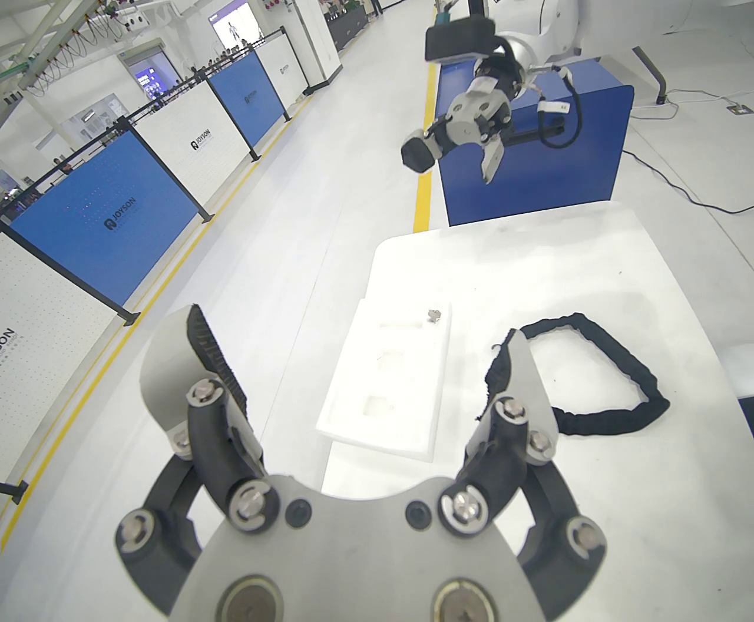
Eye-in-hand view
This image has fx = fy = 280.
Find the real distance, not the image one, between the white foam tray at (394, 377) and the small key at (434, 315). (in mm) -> 145 millimeters.
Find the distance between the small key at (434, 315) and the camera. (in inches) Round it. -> 22 inches.
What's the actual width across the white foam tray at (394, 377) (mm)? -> 204 millimeters.
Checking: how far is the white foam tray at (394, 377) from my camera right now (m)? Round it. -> 0.51 meters.
